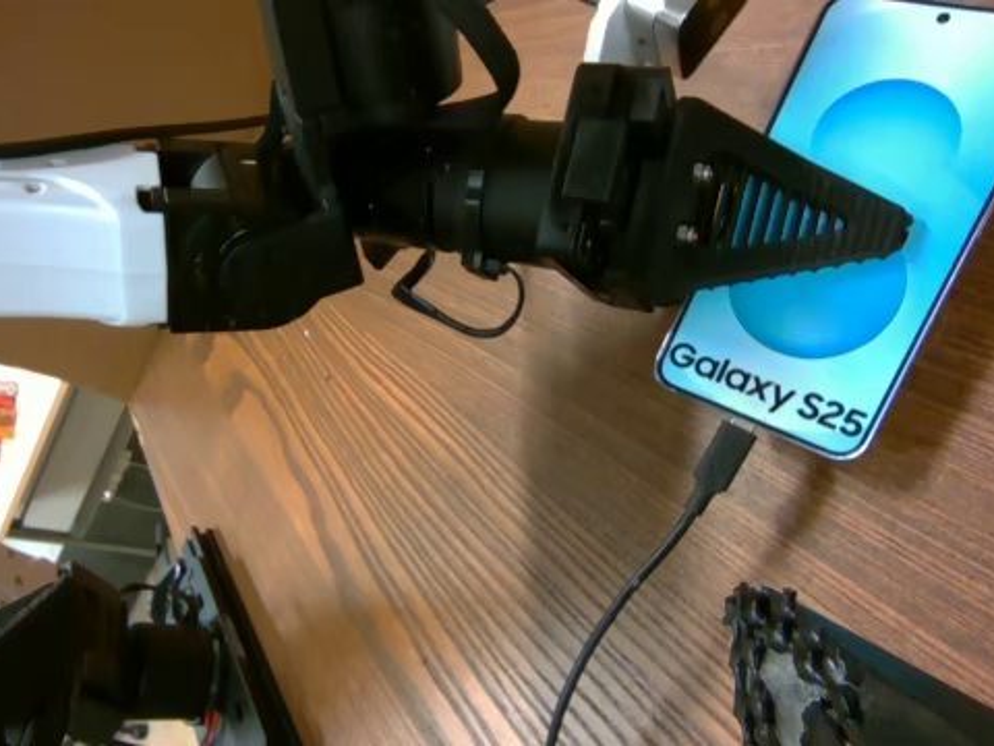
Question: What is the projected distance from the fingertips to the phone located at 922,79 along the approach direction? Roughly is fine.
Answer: 16cm

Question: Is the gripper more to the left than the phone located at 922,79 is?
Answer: yes

